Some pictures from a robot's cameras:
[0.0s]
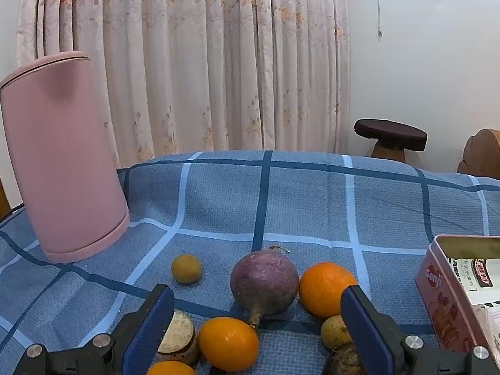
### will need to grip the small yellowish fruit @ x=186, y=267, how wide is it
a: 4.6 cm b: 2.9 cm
b

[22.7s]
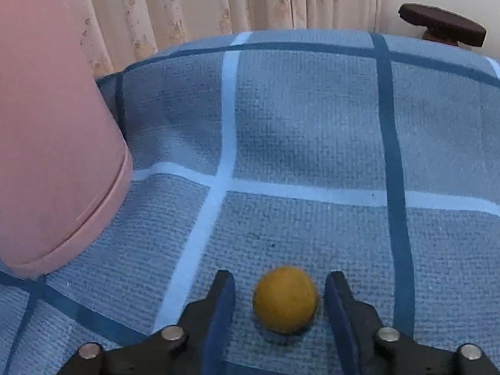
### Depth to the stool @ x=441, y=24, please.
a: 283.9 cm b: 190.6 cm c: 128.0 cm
c

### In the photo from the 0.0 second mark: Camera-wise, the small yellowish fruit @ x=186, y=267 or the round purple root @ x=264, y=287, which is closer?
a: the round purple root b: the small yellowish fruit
a

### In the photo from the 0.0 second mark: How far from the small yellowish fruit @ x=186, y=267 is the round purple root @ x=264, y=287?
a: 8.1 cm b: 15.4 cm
a

